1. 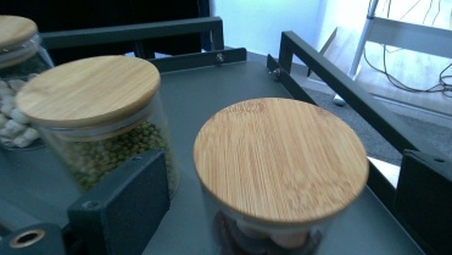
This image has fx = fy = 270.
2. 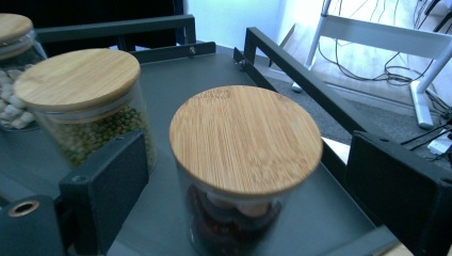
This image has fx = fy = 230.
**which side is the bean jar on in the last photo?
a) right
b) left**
b

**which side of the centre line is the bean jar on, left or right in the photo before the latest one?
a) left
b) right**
a

